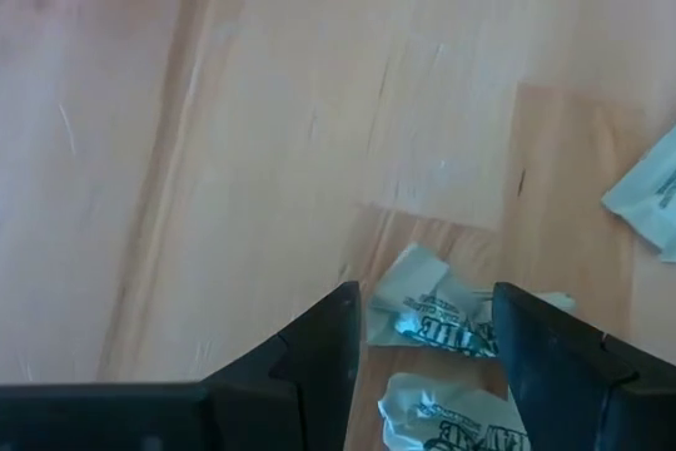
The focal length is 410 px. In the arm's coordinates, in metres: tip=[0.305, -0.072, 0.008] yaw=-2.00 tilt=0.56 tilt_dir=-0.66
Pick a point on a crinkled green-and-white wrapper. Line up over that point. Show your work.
Crinkled green-and-white wrapper: pixel (428, 311)
Where the gripper would land: (429, 300)
Offset right in the picture ≈ -0.001 m
Offset up in the picture ≈ -0.004 m
Picture right, in the arm's axes = (cos(yaw), sin(yaw)) = (cos(-2.00), sin(-2.00)) = (-0.416, -0.909)
Picture up, in the arm's axes = (-sin(yaw), cos(yaw)) = (0.909, -0.416)
Move = offset right · picture right + offset up · picture up = -0.001 · (-0.416, -0.909) + (-0.004) · (0.909, -0.416) = (-0.003, 0.003) m
New position = tip + move = (0.305, -0.072) + (-0.003, 0.003) = (0.302, -0.069) m
Distance to move = √((-0.003)² + 0.003²) = 0.004 m
Lined up to begin with (within 0.02 m)? 0.004 < 0.02, so yes
